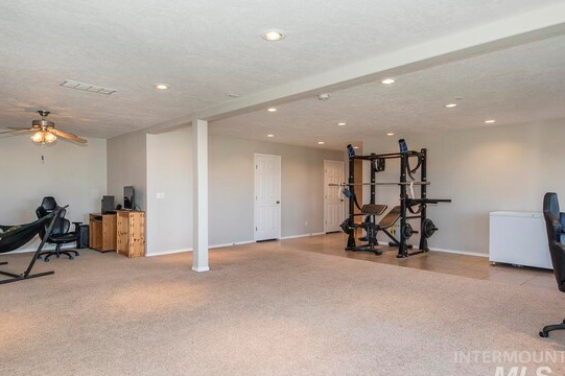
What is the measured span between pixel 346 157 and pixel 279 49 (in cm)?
819

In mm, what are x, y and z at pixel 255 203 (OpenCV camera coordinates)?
(-641, 357, 8863)

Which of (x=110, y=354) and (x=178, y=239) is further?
(x=178, y=239)

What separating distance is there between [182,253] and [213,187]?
1.58 m

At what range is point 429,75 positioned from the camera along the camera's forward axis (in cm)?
408

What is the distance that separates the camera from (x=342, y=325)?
346cm

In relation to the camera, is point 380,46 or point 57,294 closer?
point 380,46

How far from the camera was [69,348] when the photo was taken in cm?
287

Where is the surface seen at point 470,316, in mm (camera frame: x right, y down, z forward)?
(1812, 1249, 3738)

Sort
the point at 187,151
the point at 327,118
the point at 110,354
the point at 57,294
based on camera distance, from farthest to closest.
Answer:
1. the point at 187,151
2. the point at 327,118
3. the point at 57,294
4. the point at 110,354

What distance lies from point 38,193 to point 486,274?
26.6 feet

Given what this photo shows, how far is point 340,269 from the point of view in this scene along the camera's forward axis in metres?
5.85

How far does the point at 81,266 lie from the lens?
5878 millimetres

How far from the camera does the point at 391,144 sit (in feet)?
27.9

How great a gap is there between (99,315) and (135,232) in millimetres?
3305

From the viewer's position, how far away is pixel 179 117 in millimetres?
6022

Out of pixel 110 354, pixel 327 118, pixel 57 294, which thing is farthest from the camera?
pixel 327 118

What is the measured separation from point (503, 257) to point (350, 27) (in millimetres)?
5119

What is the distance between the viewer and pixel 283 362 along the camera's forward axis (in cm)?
269

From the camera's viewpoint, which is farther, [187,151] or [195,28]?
[187,151]

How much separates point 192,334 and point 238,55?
245cm

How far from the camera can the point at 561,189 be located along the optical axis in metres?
6.48

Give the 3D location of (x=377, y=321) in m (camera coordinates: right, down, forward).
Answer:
(0.89, 1.25, 3.59)
